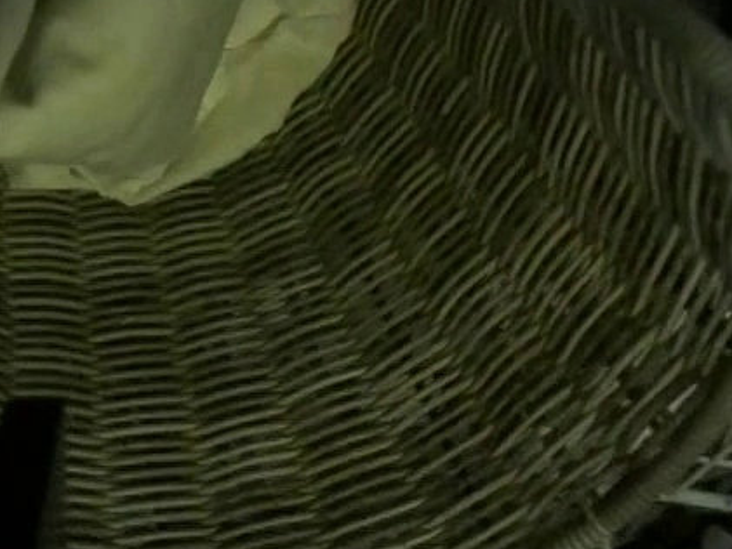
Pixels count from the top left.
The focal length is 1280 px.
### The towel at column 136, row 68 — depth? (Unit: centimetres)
39.1

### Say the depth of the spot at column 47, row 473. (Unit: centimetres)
13.4

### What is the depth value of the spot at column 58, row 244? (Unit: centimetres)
47.4

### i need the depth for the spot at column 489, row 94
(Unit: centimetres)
41.0

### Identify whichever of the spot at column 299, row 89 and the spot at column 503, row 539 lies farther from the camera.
spot at column 299, row 89

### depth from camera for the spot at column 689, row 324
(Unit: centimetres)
34.1

